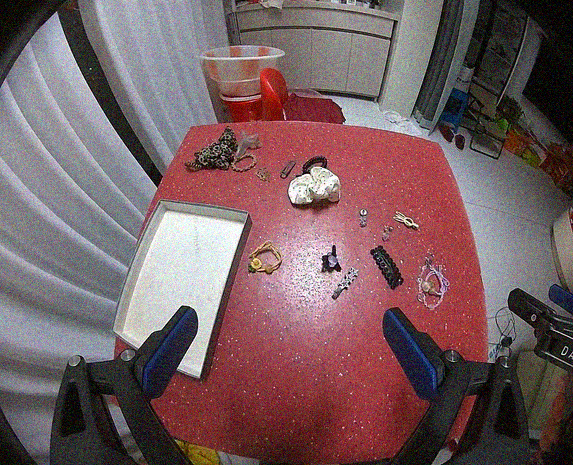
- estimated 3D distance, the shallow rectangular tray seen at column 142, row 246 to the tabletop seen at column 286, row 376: 35.9 cm
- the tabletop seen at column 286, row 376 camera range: 29.7 cm
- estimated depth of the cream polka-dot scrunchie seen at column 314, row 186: 38.4 cm
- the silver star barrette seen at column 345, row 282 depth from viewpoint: 35.0 cm
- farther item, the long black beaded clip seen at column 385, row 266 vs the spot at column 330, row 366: the long black beaded clip seen at column 385, row 266
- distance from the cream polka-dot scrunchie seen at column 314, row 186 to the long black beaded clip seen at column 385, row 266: 19.0 cm
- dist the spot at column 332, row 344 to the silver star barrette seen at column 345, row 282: 10.3 cm
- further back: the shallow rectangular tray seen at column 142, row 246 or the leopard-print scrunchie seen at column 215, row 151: the leopard-print scrunchie
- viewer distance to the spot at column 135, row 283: 36.2 cm
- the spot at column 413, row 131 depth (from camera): 134.1 cm
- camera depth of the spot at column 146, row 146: 61.4 cm
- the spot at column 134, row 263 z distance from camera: 35.5 cm
